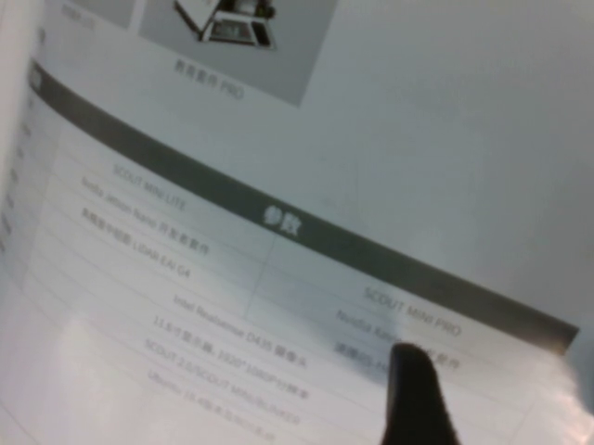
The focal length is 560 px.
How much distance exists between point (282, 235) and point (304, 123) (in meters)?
0.028

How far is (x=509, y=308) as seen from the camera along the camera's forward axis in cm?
12.8

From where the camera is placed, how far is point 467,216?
5.01 inches

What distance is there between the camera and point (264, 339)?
0.149 metres

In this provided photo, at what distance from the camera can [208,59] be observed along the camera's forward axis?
144mm

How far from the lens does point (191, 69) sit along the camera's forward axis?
0.147m

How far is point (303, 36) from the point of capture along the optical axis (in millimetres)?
134

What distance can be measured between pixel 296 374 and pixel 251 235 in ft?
0.125

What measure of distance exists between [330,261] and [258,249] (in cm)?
2.0

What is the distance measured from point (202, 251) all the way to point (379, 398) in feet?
0.195

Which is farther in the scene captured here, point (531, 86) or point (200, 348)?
point (200, 348)

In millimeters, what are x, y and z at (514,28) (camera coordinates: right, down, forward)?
(46, -43, 118)

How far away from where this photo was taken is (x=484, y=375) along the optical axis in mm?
133

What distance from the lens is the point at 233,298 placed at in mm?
150

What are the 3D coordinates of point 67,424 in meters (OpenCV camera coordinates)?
(-0.074, 0.062, 0.184)

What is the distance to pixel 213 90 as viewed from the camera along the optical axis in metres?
0.144

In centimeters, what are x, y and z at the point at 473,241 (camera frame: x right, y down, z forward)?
(4.0, 0.2, 12.8)

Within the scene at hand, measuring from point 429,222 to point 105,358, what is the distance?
10.6 centimetres

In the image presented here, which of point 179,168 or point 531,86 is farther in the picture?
point 179,168

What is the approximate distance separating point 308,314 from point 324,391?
0.068ft
